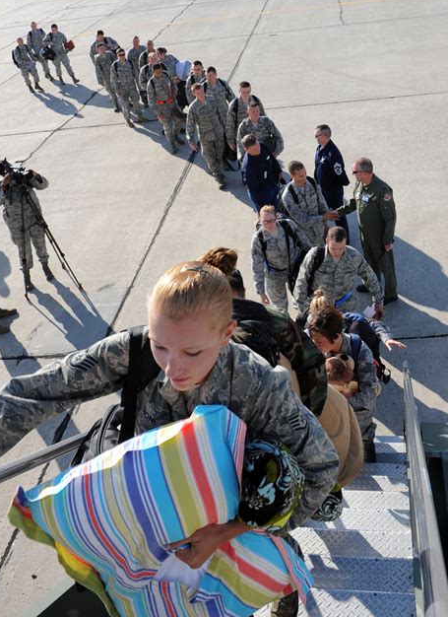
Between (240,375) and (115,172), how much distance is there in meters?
10.8

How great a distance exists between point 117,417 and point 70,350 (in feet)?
18.2

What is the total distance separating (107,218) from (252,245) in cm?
459

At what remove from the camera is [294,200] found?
723 cm

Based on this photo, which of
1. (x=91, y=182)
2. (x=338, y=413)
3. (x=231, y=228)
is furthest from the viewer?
(x=91, y=182)

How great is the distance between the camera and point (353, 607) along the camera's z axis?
2815mm

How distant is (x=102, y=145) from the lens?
13.3 metres

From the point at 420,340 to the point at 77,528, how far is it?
17.8ft

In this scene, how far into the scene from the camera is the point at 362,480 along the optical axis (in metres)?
4.39

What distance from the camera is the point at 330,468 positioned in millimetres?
1918

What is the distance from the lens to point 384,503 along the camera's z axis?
13.0ft

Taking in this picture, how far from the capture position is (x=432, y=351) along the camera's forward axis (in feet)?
20.8

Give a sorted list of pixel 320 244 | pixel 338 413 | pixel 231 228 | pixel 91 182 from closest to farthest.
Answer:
pixel 338 413 < pixel 320 244 < pixel 231 228 < pixel 91 182

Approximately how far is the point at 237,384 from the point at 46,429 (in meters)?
4.82

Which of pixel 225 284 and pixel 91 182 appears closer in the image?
pixel 225 284

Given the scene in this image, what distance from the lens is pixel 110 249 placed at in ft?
30.9

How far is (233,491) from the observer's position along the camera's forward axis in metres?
1.68

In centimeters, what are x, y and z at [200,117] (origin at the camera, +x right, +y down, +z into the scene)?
(-41, -329, 1044)

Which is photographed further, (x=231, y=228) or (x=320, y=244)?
(x=231, y=228)

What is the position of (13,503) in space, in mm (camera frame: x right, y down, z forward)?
(-629, 581, 1808)

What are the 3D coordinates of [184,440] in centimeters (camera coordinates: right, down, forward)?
(-11, 35, 162)

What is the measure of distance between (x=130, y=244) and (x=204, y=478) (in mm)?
8066

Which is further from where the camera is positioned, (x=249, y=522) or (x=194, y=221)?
(x=194, y=221)
